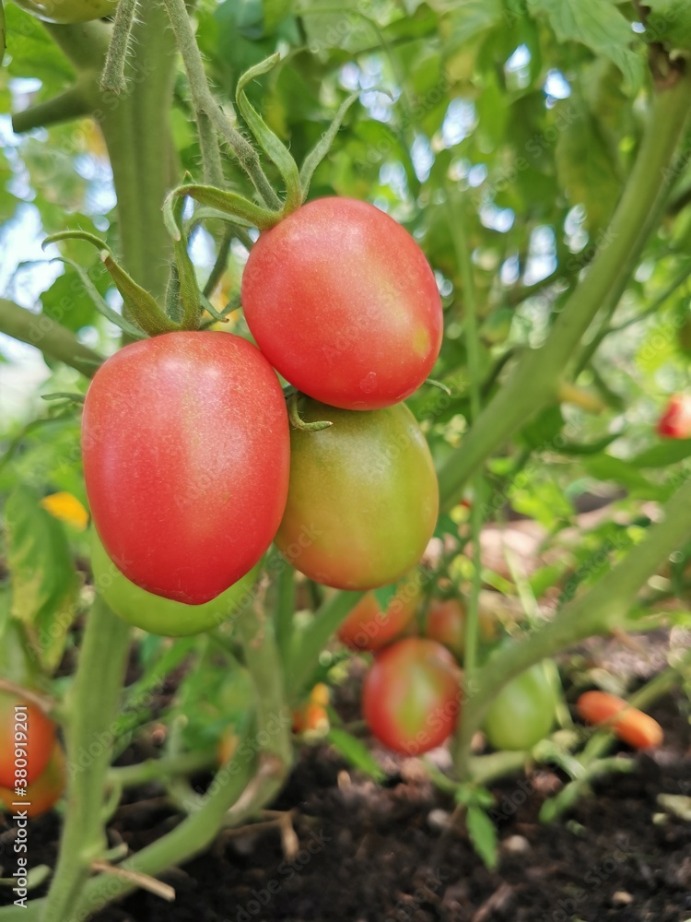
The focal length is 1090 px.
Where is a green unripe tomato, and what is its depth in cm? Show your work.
Position in the image: (358, 497)
Opposite edges: (344, 587), (371, 410)
Apparent size = sqrt((371 - 344)**2 + (587 - 410)**2) = 179 px
True size ~ 4.9 cm
Distance = focal length * true size / apparent size = 1090 * 4.9 / 179 = 29.8 cm
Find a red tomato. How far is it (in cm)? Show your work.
Position in the image: (185, 462)
Opposite edges: (185, 600), (187, 333)
Apparent size = sqrt((187 - 185)**2 + (600 - 333)**2) = 267 px
True size ~ 6.3 cm
Distance = focal length * true size / apparent size = 1090 * 6.3 / 267 = 25.7 cm
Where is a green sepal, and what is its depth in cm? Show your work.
Position in the image: (270, 136)
Opposite edges: (248, 70), (294, 210)
Apparent size = sqrt((294 - 248)**2 + (210 - 70)**2) = 147 px
True size ~ 3.5 cm
Distance = focal length * true size / apparent size = 1090 * 3.5 / 147 = 26.0 cm
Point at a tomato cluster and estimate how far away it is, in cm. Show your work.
Position in the image: (240, 445)
Opposite edges: (122, 615), (417, 246)
Apparent size = sqrt((417 - 122)**2 + (615 - 246)**2) = 472 px
True size ~ 11.4 cm
Distance = focal length * true size / apparent size = 1090 * 11.4 / 472 = 26.3 cm
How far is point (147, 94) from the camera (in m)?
0.332
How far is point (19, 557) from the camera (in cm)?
41.4
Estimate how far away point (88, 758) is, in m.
0.412
